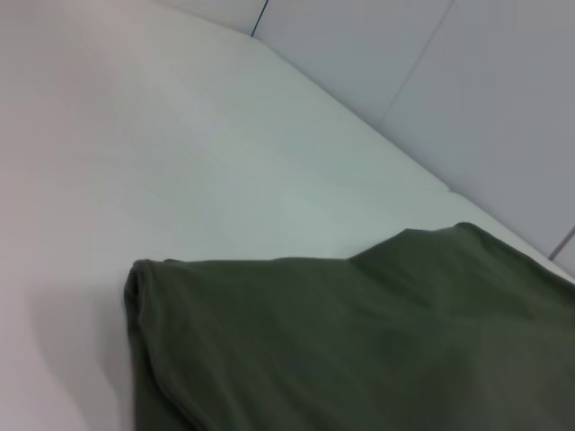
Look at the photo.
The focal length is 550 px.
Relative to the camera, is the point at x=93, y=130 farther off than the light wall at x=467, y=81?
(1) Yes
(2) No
2
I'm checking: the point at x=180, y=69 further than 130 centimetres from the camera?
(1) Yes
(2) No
2
